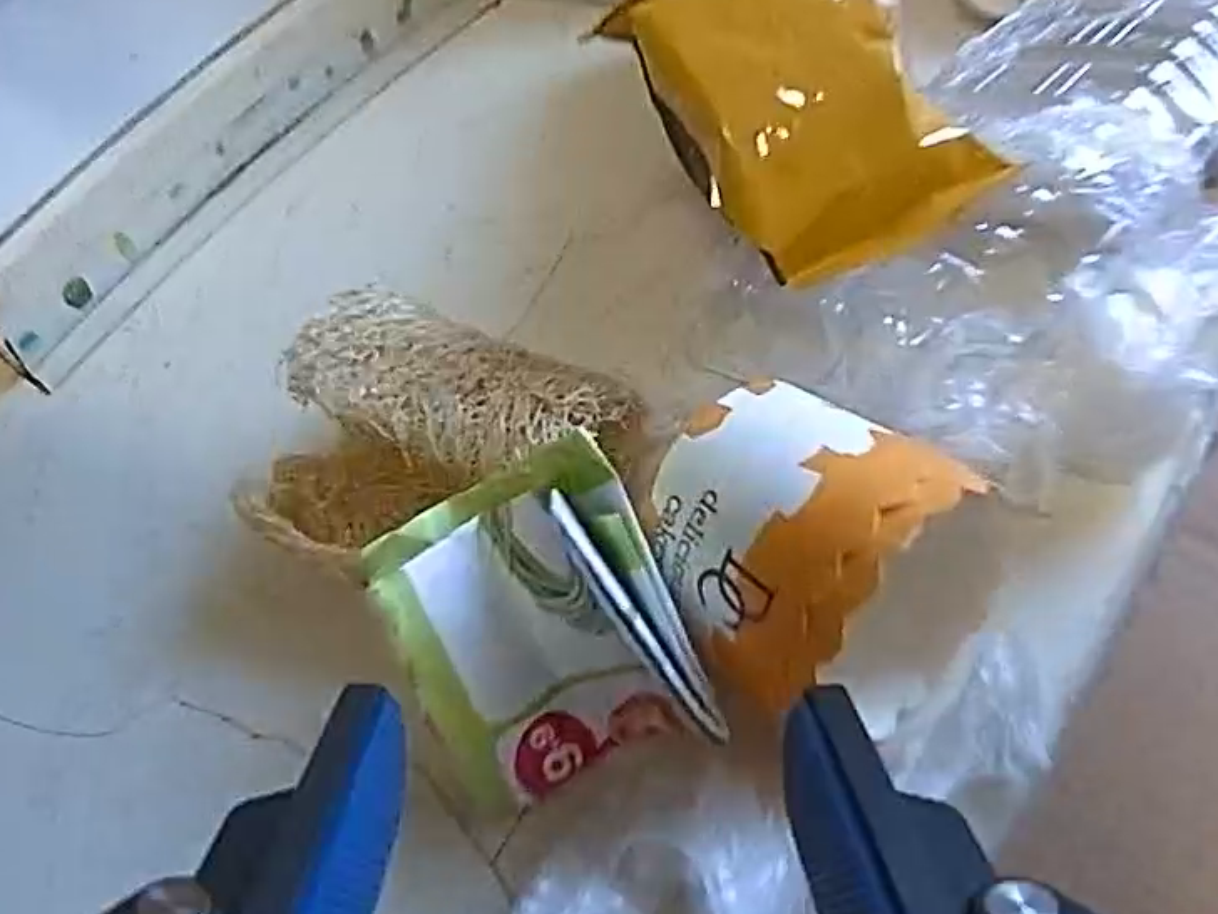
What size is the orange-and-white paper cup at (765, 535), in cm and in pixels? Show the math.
Actual span ≈ 4.7 cm
Endpoints: (687, 625), (866, 422)
Apparent span = √((866 - 687)² + (625 - 422)²) = 271 px
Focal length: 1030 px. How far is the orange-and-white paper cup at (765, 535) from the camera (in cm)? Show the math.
Distance from the camera = focal length · actual span / apparent span = 1030 · 4.7 / 271 = 17.9 cm
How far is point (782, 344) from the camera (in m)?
0.256
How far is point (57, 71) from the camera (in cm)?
29.9
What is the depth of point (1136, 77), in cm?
21.6
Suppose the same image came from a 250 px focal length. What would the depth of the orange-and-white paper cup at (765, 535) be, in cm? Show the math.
Distance from the camera = focal length · actual span / apparent span = 250 · 4.7 / 271 = 4.3 cm
